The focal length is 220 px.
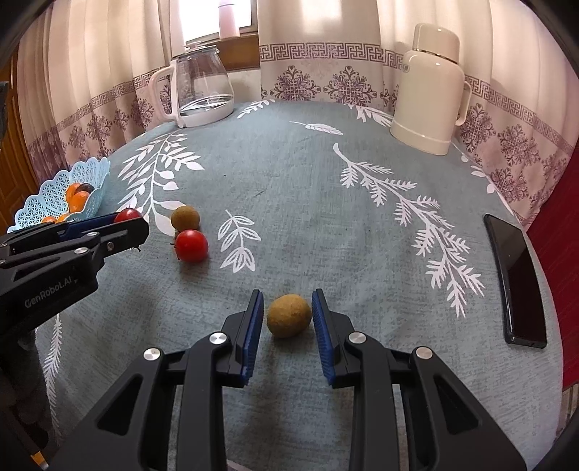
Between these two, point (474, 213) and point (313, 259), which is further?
point (474, 213)

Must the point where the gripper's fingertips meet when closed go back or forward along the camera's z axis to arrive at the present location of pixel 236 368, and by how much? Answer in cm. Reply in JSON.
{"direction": "back", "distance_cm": 6.5}

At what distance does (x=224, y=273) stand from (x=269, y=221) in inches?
2.58

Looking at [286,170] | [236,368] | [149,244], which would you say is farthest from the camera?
[286,170]

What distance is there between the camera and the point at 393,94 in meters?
0.477

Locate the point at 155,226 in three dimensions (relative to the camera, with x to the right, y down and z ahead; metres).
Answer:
(-0.139, -0.013, 0.205)

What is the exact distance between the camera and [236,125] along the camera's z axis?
388 millimetres

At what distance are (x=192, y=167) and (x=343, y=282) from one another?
25.5 cm

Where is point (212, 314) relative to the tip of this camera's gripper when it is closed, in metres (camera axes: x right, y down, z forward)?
(-0.052, 0.015, 0.011)

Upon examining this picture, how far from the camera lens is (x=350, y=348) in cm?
7.1

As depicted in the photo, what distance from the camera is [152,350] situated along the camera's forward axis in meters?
0.062

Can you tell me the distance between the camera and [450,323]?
124 mm

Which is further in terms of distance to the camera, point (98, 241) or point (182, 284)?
point (182, 284)

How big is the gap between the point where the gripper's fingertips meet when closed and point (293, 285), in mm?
29

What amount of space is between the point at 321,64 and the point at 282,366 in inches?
25.87

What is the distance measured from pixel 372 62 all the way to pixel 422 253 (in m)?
0.526

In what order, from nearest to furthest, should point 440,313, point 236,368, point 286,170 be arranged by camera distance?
point 236,368, point 440,313, point 286,170

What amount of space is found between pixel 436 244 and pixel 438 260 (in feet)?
0.063

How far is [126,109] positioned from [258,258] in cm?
85.8

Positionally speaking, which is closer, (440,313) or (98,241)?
(98,241)

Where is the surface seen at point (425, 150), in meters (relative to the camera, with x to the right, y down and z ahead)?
(0.244, -0.157, 0.316)

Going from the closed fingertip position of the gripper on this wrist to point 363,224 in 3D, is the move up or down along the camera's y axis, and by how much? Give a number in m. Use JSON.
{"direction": "up", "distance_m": 0.050}

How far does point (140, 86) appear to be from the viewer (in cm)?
51.1

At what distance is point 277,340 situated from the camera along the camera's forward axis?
12.9 cm

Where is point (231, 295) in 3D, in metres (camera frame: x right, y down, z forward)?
(-0.040, 0.041, 0.153)

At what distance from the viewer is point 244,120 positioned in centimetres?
40.8

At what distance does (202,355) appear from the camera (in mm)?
65
